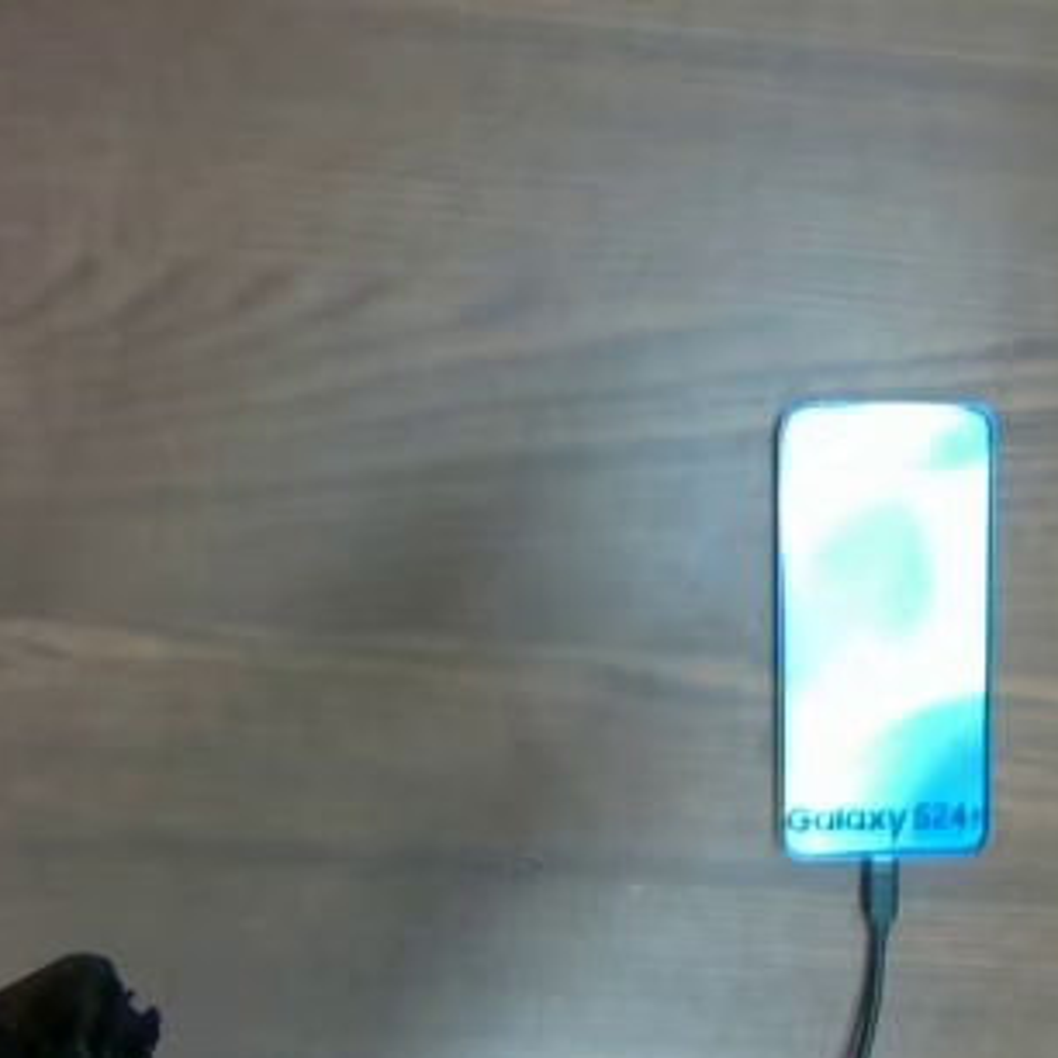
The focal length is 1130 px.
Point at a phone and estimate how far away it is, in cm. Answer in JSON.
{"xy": [883, 465], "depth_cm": 39.0}
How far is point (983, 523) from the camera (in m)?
0.394
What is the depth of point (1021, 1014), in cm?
41.5
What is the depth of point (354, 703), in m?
0.386
